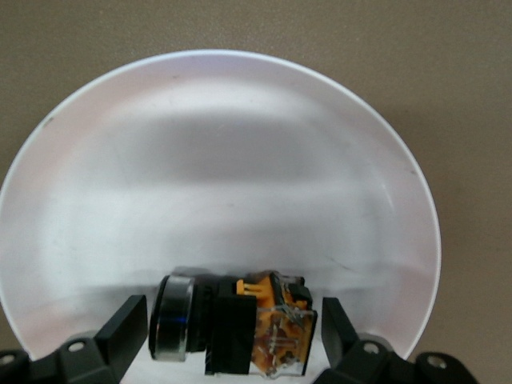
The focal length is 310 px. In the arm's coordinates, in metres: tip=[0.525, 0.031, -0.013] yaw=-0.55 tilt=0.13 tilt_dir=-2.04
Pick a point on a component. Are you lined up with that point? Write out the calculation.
Component: at (253, 322)
Spot straight below the gripper: (237, 305)
Offset right in the picture ≈ 0.009 m
Offset up in the picture ≈ 0.016 m (measured in the arm's xy plane; from this camera angle, the point appears below the landing spot)
Picture right, in the arm's axes = (cos(yaw), sin(yaw)) = (cos(-0.55), sin(-0.55)) = (0.853, -0.523)
Picture up, in the arm's axes = (-sin(yaw), cos(yaw)) = (0.523, 0.853)
Move = offset right * picture right + offset up * picture up = 0.009 * (0.853, -0.523) + 0.016 * (0.523, 0.853) = (0.016, 0.009) m
Target = tip + move = (0.525, 0.031) + (0.016, 0.009) = (0.541, 0.040) m
Distance to move = sqrt(0.016^2 + 0.009^2) = 0.018 m
Lined up (within 0.02 m)? 0.018 < 0.02, so yes
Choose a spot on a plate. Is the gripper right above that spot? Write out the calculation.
Plate: at (216, 162)
Spot straight below the gripper: (237, 305)
Offset right in the picture ≈ -0.006 m
Offset up in the picture ≈ 0.078 m
Picture right, in the arm's axes = (cos(yaw), sin(yaw)) = (cos(-0.55), sin(-0.55)) = (0.853, -0.523)
Picture up, in the arm's axes = (-sin(yaw), cos(yaw)) = (0.523, 0.853)
Move = offset right * picture right + offset up * picture up = -0.006 * (0.853, -0.523) + 0.078 * (0.523, 0.853) = (0.036, 0.070) m
Target = tip + move = (0.525, 0.031) + (0.036, 0.070) = (0.561, 0.101) m
Distance to move = sqrt(0.036^2 + 0.070^2) = 0.079 m
Lined up (within 0.02 m)? 0.079 >= 0.02, so no
